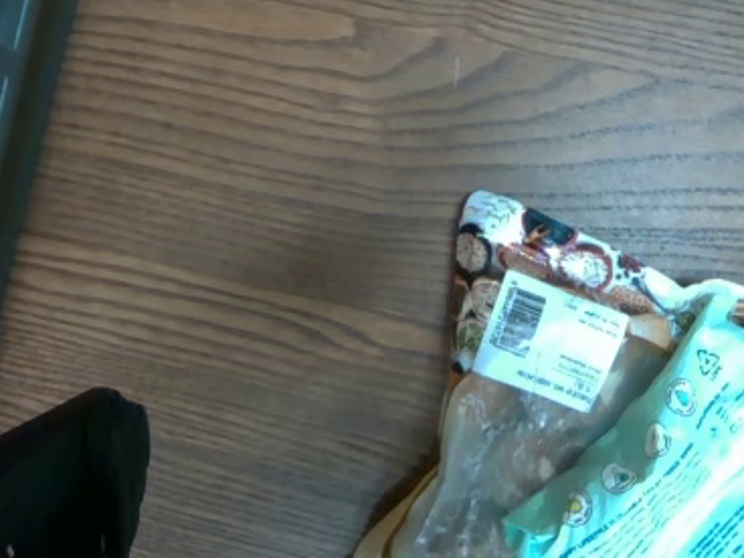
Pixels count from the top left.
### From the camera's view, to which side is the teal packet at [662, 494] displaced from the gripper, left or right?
Right

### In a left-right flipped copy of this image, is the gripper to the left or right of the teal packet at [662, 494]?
Right

